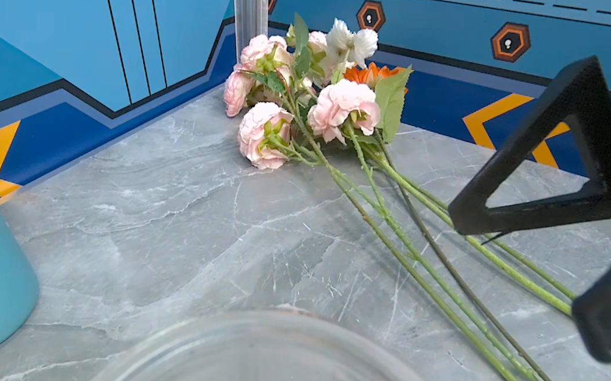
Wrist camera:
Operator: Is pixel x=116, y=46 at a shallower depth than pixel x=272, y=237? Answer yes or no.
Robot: No.
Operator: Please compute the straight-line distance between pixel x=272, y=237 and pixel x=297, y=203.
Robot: 6.1 centimeters.
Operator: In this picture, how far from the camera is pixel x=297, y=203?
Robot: 43.9 centimeters.
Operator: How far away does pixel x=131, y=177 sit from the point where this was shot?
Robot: 45.7 centimeters.
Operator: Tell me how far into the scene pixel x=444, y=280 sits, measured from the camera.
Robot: 36.6 centimeters.
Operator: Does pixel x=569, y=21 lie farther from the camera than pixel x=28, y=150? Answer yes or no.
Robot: Yes.
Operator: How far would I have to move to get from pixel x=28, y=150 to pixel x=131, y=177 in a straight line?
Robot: 13.5 centimeters.
